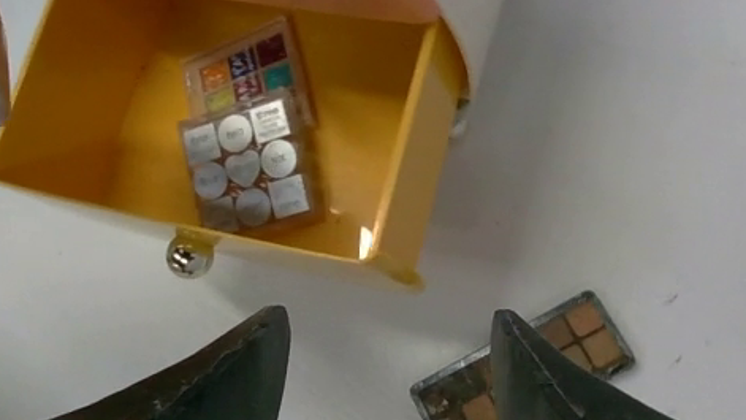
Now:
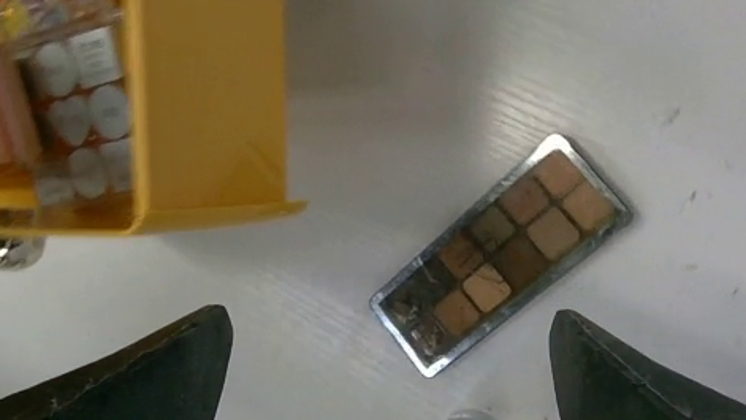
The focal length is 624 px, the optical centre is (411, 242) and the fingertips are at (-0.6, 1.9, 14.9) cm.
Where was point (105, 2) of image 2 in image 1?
[305, 112]
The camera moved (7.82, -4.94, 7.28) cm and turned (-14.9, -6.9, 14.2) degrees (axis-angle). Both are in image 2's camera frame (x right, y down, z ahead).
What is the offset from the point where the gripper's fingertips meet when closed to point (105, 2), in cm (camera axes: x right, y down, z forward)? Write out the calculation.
In image 1: (305, 112)
Lens distortion: small
Without the rotation = (305, 112) rotated by (14.9, 6.9, -14.2) degrees = (323, -42)
Shift in x = 323 − 105 = 218 px
Pixels from centre = 323 − 411 = -88 px
Depth = (focal length × move right − pixels from centre × move ahead) ÷ shift = (624 × 7.82 − (-88) × 7.28) ÷ 218 = (4879.68 − (-640.64)) ÷ 218 = 5520.32 ÷ 218 = 25.3 cm
Right of the camera ≈ -12.6 cm
Down from the camera ≈ -9.9 cm
From the fingertips = (right, down, depth) − fingertips = (-12.6, -9.9, 25.3) − (-0.6, 1.9, 14.9) = (-12.0, -11.8, 10.4) cm
Would closing now pinch that exact spot? no
